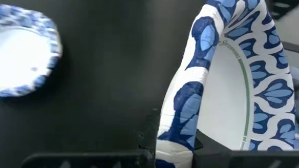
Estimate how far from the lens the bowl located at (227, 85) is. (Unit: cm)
About 16.5 centimeters
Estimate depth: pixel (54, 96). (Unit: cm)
About 31.7 centimeters
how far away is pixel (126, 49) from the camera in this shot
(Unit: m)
About 0.370 meters
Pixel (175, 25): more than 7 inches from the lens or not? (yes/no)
Yes
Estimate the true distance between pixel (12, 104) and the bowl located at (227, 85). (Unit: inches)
About 14.3 inches
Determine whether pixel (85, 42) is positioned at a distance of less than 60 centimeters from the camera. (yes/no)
Yes
